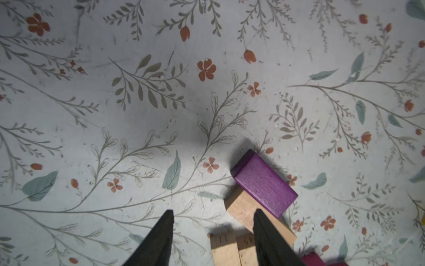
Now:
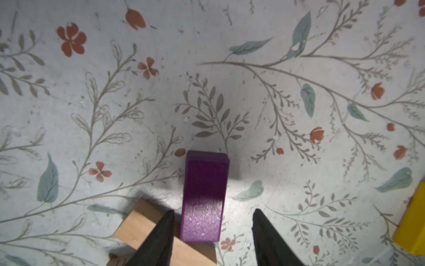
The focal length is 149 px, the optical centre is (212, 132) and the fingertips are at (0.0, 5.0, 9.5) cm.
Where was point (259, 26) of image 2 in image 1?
[330, 61]
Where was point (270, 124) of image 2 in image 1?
[334, 129]
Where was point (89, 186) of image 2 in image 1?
[201, 176]
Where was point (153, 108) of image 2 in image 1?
[254, 117]
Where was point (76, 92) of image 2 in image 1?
[203, 106]
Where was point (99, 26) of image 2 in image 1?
[226, 61]
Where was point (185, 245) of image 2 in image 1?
[276, 220]
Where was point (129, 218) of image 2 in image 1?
[239, 197]
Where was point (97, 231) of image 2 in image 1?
[202, 213]
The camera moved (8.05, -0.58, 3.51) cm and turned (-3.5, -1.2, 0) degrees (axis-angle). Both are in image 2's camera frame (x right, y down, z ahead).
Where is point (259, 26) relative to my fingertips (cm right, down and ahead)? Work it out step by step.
Match in image 1: (330, 61)
Lens distortion: small
With the camera's turn undone = (330, 61) rotated by (3.5, 1.2, 0) degrees = (339, 48)
Disparity in x = 339 − 259 = 80 px
Pixels from centre = 339 − 212 = 127 px
Depth = (focal length × move right − pixels from centre × move ahead) ÷ disparity = (149 × 8.05 − 127 × 3.51) ÷ 80 = (1199.45 − 445.77) ÷ 80 = 753.68 ÷ 80 = 9.4 cm
Right of the camera ≈ 3.0 cm
Down from the camera ≈ -6.3 cm
Offset = (right, down, depth) − fingertips = (3.0, -6.3, 9.4) − (0.0, 5.0, 9.5) = (3.0, -11.3, -0.1) cm
Between the fingers? no
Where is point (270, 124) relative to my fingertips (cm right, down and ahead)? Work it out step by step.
Match in image 1: (334, 129)
Lens distortion: small
With the camera's turn undone = (334, 129) rotated by (3.5, 1.2, 0) degrees = (340, 120)
Disparity in x = 340 − 270 = 70 px
Pixels from centre = 340 − 212 = 128 px
Depth = (focal length × move right − pixels from centre × move ahead) ÷ disparity = (149 × 8.05 − 128 × 3.51) ÷ 70 = (1199.45 − 449.28) ÷ 70 = 750.17 ÷ 70 = 10.7 cm
Right of the camera = (x − centre x) × depth ÷ focal length = (270 − 212) × 10.7 ÷ 149 = 4.2 cm
Down from the camera = (y − centre y) × depth ÷ focal length = (124 − 132) × 10.7 ÷ 149 = -0.6 cm
Offset = (right, down, depth) − fingertips = (4.2, -0.6, 10.7) − (0.0, 5.0, 9.5) = (4.2, -5.6, 1.2) cm
Between the fingers? no
